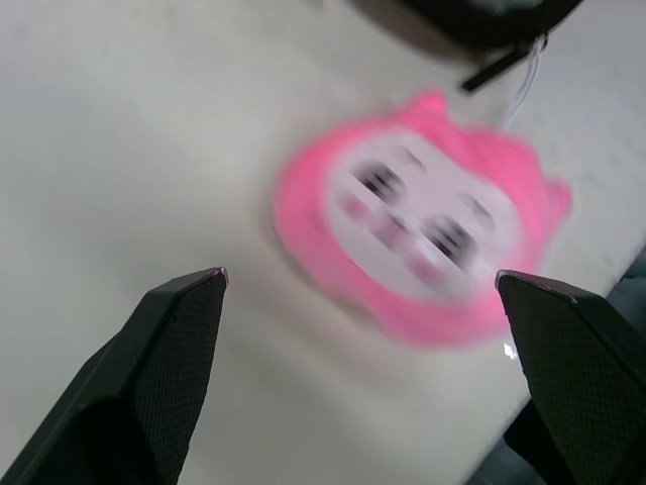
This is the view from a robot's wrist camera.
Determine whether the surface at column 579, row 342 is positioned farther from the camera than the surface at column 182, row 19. no
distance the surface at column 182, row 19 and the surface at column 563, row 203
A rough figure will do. about 200 mm
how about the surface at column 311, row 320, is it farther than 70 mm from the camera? yes
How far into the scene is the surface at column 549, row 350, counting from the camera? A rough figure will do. about 79 mm
